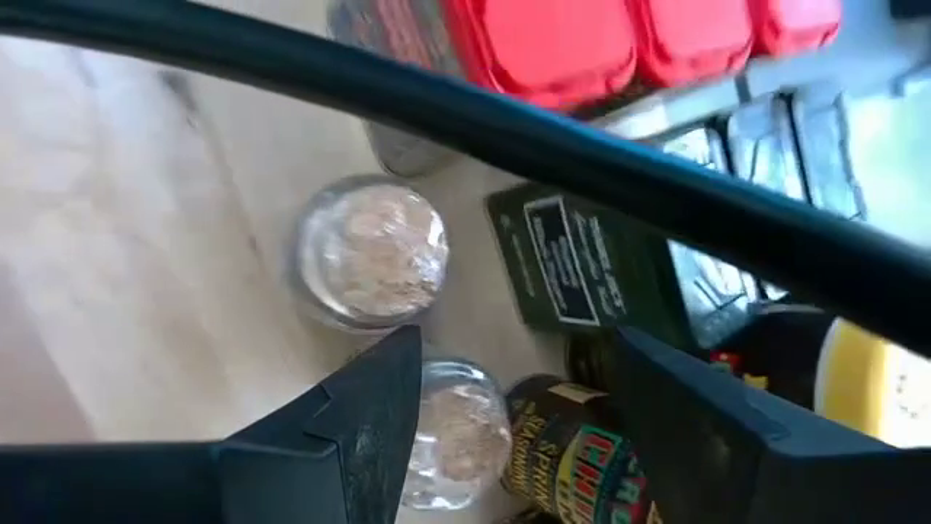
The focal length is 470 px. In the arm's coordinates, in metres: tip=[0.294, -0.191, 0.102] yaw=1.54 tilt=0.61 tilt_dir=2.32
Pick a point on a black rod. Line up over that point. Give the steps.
Black rod: pixel (861, 274)
Going straight down, the gripper lands at: (384, 318)
Offset right in the picture ≈ -0.005 m (measured parallel to the ground, though from here the point appears right of the landing spot)
Offset up in the picture ≈ 0.015 m
Picture right, in the arm's axes = (cos(yaw), sin(yaw)) = (cos(1.54), sin(1.54)) = (0.031, 1.000)
Picture up, in the arm's axes = (-sin(yaw), cos(yaw)) = (-1.000, 0.031)
Move = offset right × picture right + offset up × picture up = -0.005 × (0.031, 1.000) + 0.015 × (-1.000, 0.031) = (-0.015, -0.005) m
New position = tip + move = (0.294, -0.191) + (-0.015, -0.005) = (0.279, -0.196) m
Distance to move = √((-0.015)² + (-0.005)²) = 0.016 m
Lined up to begin with (within 0.02 m)? 0.016 < 0.02, so yes
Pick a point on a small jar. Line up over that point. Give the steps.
Small jar: pixel (370, 255)
Going straight down, the gripper lands at: (384, 318)
Offset right in the picture ≈ -0.021 m
Offset up in the picture ≈ 0.023 m
Picture right, in the arm's axes = (cos(yaw), sin(yaw)) = (cos(1.54), sin(1.54)) = (0.031, 1.000)
Picture up, in the arm's axes = (-sin(yaw), cos(yaw)) = (-1.000, 0.031)
Move = offset right × picture right + offset up × picture up = -0.021 × (0.031, 1.000) + 0.023 × (-1.000, 0.031) = (-0.024, -0.020) m
New position = tip + move = (0.294, -0.191) + (-0.024, -0.020) = (0.270, -0.211) m
Distance to move = √((-0.024)² + (-0.020)²) = 0.031 m
Lined up to begin with (within 0.02 m)? 0.031 ≥ 0.02, so no
